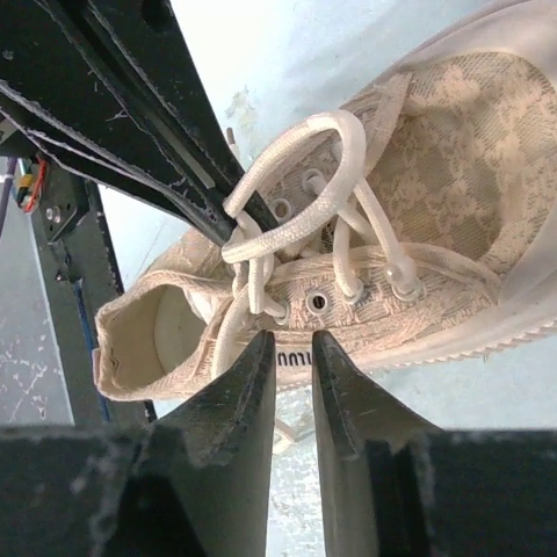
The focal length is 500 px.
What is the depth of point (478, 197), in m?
0.15
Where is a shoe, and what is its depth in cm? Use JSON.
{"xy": [483, 197], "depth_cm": 15.3}
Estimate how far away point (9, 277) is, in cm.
52.7
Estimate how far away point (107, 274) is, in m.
0.38
